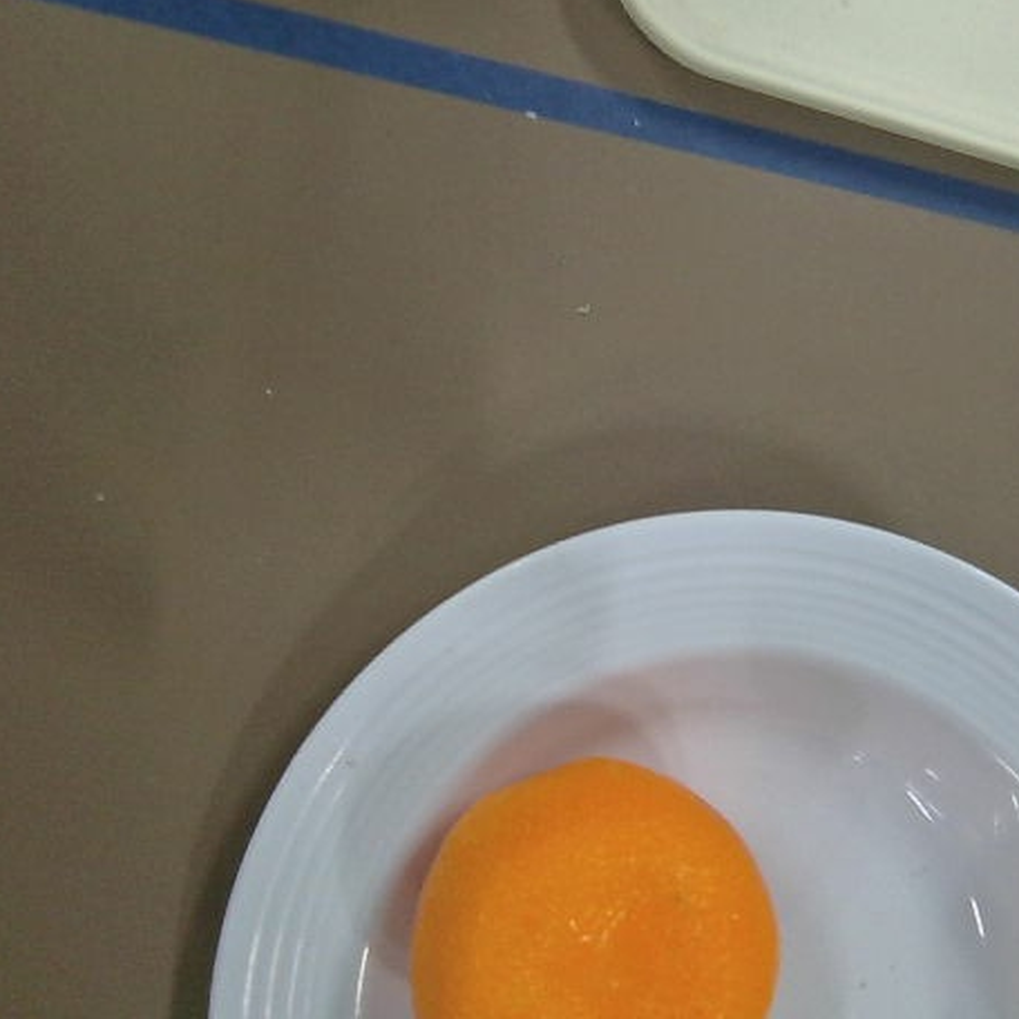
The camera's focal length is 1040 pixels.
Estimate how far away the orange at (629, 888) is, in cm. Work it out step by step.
Real size ≈ 7.3 cm
Opposite edges: (423, 888), (765, 888)
Size in pixels = 765 - 423 = 342 px
Distance = focal length × real size / size in pixels = 1040 × 7.3 / 342 = 22.2 cm
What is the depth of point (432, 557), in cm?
23.9
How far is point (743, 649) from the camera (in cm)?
23.3
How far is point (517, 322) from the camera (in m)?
0.24
